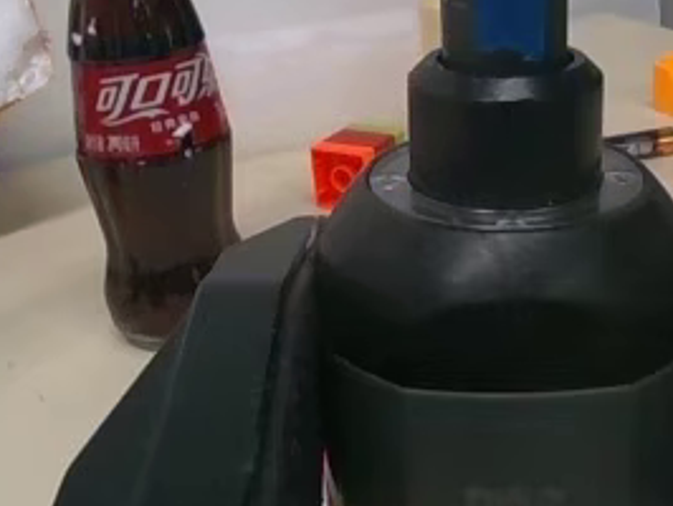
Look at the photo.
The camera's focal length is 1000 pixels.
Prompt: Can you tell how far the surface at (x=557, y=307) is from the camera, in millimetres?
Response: 77 millimetres.

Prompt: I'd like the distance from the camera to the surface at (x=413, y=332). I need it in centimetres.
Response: 8.0 centimetres.

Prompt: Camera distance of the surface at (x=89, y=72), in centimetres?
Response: 35.2 centimetres.

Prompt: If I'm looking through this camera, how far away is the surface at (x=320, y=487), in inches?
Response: 3.5 inches.

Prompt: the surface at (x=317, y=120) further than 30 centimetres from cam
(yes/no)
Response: Yes.

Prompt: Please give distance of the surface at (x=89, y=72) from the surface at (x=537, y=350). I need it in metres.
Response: 0.301 metres.

